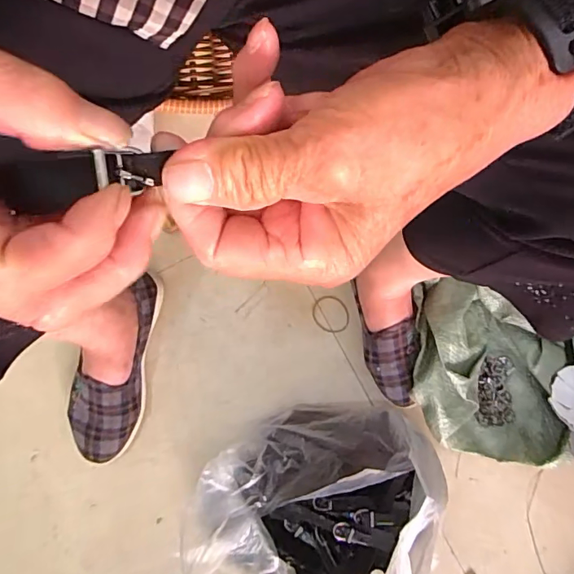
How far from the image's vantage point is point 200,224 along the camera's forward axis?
0.507 feet

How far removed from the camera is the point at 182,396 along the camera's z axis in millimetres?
604

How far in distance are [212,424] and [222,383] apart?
0.05 metres

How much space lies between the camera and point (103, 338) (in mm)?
511

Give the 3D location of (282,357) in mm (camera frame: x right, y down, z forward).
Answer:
(-5, 92, 611)

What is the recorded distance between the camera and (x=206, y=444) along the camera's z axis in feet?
1.95

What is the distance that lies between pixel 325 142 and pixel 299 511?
0.49m

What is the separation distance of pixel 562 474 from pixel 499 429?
0.09m

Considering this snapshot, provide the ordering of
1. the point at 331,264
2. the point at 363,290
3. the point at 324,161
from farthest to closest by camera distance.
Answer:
the point at 363,290 → the point at 331,264 → the point at 324,161

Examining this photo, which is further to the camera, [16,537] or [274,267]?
[16,537]

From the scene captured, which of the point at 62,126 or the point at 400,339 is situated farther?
the point at 400,339

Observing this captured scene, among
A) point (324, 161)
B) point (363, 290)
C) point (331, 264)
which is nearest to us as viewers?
point (324, 161)

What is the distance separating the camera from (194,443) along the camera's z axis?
594 millimetres

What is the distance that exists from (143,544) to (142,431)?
131mm

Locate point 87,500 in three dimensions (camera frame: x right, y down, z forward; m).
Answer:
(-0.243, 0.260, 0.588)

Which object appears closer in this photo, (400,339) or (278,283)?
(400,339)

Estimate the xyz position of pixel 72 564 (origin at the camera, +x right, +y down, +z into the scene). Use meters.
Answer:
(-0.256, 0.332, 0.582)

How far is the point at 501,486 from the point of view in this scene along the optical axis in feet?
1.88

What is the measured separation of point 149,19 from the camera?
0.26m

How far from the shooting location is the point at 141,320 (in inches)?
22.11

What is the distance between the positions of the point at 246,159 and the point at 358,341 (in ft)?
1.59

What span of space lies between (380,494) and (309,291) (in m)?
0.26

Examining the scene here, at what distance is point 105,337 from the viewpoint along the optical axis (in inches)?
20.15
